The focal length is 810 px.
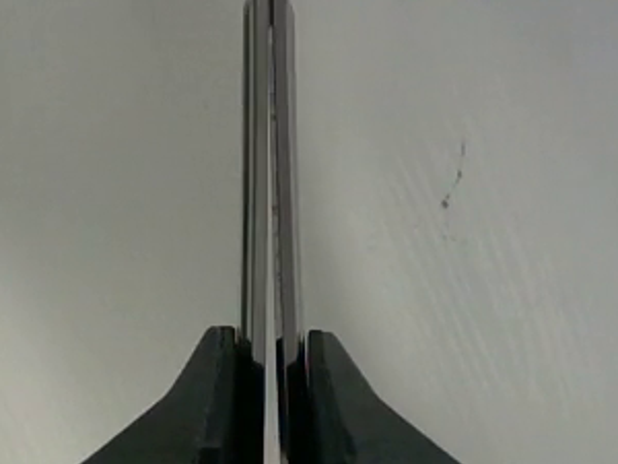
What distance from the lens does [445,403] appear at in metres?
0.29

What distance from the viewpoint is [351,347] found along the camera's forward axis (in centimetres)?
28.3

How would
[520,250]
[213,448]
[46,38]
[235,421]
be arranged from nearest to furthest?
[213,448] < [235,421] < [46,38] < [520,250]

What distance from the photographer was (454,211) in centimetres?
28.0

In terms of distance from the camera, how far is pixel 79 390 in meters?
0.28

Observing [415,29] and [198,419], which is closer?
[198,419]

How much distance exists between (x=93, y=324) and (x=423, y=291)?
4.50 inches

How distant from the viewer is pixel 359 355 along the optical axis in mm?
284

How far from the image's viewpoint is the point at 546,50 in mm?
276

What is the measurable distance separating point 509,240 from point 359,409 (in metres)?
0.19

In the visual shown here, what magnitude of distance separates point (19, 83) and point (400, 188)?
131 millimetres

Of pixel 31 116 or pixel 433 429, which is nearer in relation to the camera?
pixel 31 116

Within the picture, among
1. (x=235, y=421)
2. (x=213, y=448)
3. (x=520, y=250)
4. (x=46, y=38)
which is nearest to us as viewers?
(x=213, y=448)

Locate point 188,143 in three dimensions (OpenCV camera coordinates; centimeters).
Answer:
(-4.0, -2.9, 26.9)

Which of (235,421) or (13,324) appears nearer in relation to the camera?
(235,421)

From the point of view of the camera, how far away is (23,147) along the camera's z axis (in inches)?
10.39

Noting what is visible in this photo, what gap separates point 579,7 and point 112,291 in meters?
0.18

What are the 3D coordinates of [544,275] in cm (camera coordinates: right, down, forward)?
(8.3, 1.5, 28.7)

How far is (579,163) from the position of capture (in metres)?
0.28

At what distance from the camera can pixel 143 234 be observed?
0.27 meters

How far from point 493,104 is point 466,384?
9.9 centimetres

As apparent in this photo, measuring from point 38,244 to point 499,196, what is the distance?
158 mm

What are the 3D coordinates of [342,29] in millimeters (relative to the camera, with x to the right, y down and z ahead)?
(11, -67, 269)
